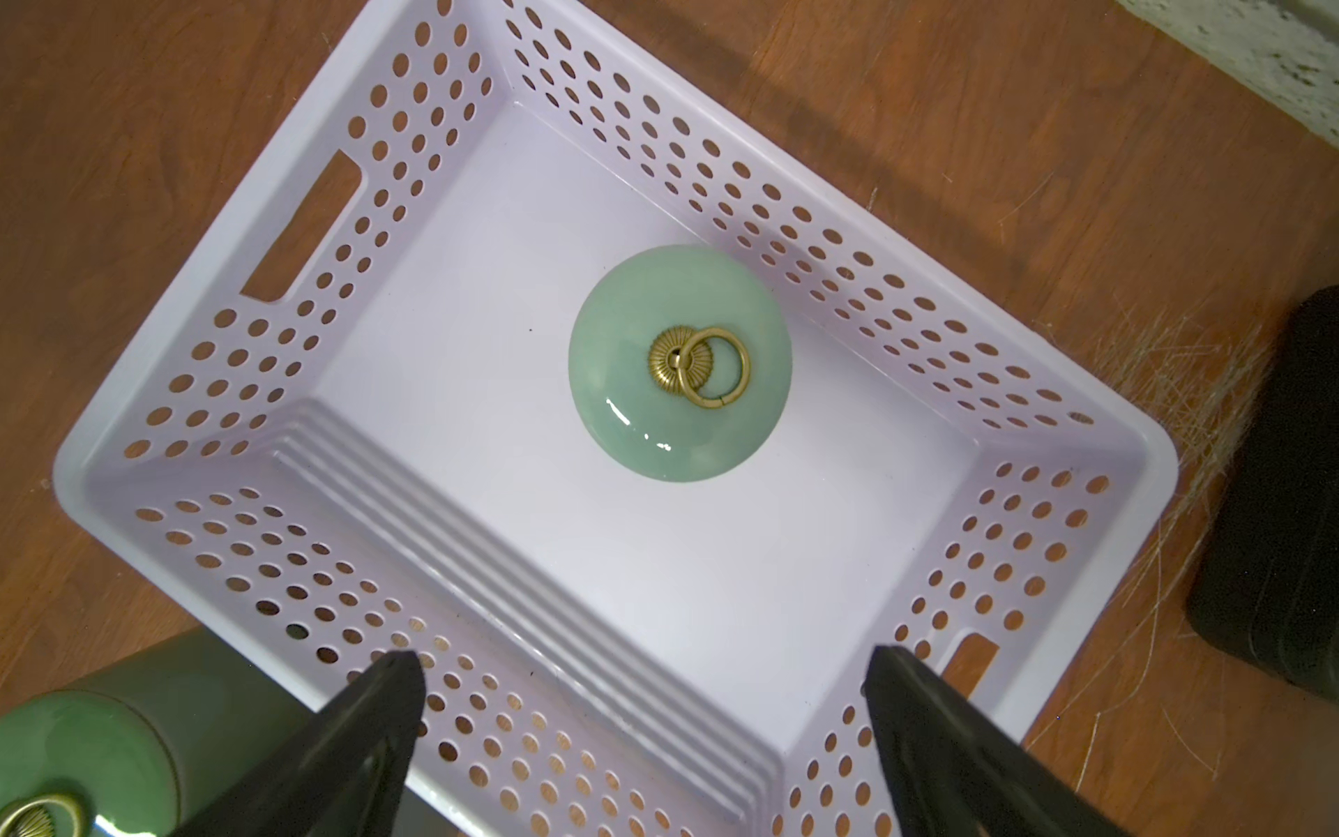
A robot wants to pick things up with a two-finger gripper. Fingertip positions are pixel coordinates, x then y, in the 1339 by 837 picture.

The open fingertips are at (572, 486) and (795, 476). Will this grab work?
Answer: No

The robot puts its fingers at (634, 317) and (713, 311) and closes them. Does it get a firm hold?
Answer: No

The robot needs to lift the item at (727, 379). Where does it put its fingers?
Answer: [[587, 288], [778, 431]]

